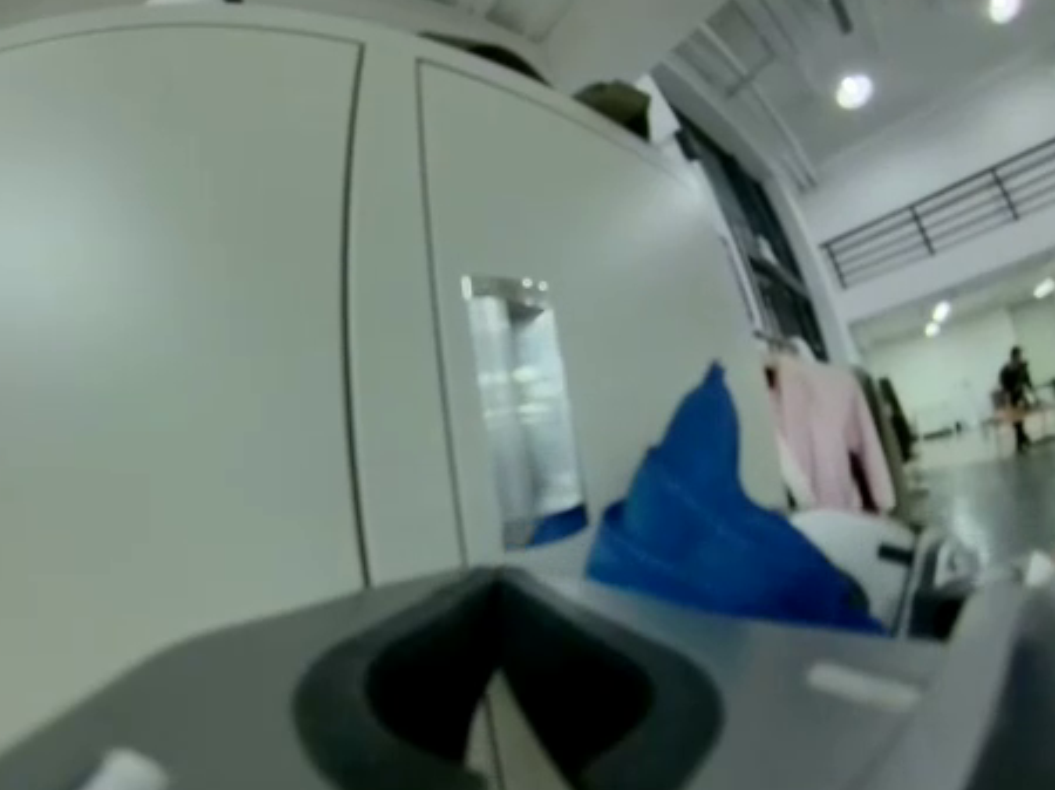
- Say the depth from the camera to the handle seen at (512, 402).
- The distance from the camera to the handle seen at (512, 402) is 13.3 centimeters.
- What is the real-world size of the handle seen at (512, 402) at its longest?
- The physical length of the handle seen at (512, 402) comes to roughly 10.6 centimeters.
